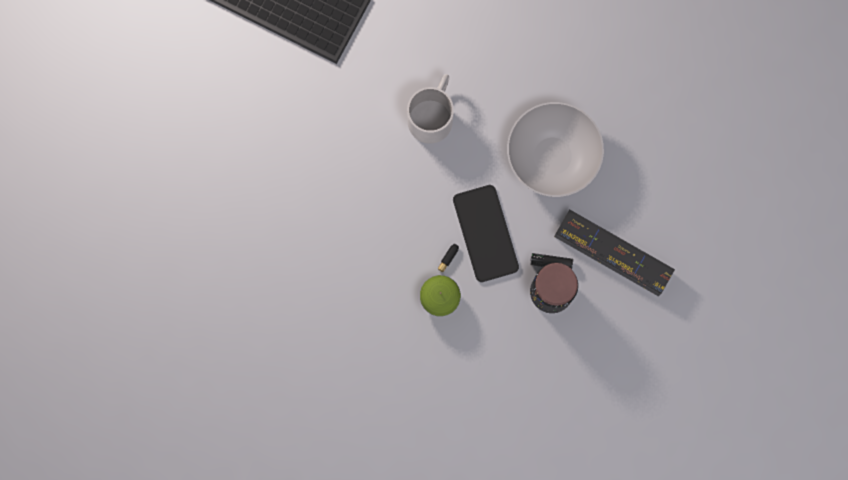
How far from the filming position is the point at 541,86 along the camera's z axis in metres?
2.766

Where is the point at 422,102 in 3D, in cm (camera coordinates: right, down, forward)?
(-0.3, -23.4, 275.6)

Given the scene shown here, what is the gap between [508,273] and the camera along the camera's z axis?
2.706 metres

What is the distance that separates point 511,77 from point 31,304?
0.896 metres

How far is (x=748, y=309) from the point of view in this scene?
270.6 cm

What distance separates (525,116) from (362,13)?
336mm

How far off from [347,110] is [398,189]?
0.533ft

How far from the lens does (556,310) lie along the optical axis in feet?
8.715

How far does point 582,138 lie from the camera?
8.971 ft

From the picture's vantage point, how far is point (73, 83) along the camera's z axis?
9.066 ft

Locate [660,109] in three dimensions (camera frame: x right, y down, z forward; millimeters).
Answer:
(404, -223, 2760)

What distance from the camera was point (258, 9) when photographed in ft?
9.081

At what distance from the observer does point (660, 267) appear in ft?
8.796

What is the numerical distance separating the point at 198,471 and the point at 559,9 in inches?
39.13
